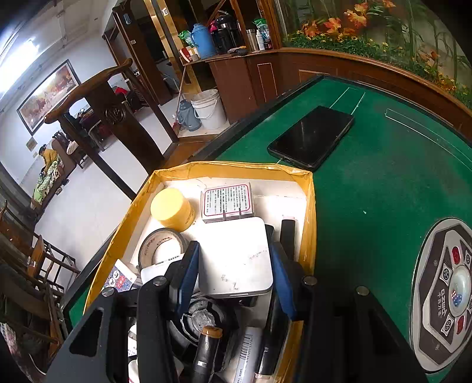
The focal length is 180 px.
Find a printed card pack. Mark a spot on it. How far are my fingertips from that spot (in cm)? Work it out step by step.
Where the fingertips would meet: pixel (236, 248), depth ~ 12.9 cm
Printed card pack: pixel (227, 202), depth ~ 15.8 cm
Forward = object depth - fingertip depth = 15.8 - 12.9 = 2.9 cm
Right of the fingertips ~ -0.8 cm
Down from the fingertips ~ -3.3 cm
Straight-line distance = sqrt(forward**2 + right**2 + down**2) = sqrt(2.9**2 + (-0.8)**2 + (-3.3)**2) = 4.5 cm
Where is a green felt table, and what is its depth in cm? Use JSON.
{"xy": [369, 191], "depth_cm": 16.5}
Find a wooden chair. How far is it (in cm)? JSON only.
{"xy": [97, 97], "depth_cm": 44.2}
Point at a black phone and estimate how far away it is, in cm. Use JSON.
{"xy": [313, 137], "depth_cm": 22.7}
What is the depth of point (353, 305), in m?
0.054
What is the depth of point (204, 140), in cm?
78.8
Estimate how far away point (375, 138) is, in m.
0.209
